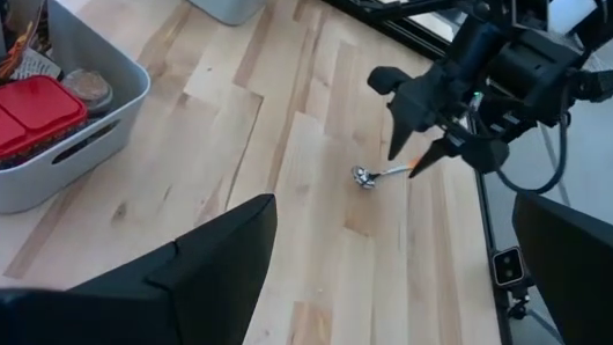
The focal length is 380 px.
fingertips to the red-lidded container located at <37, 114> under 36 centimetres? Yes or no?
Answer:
Yes
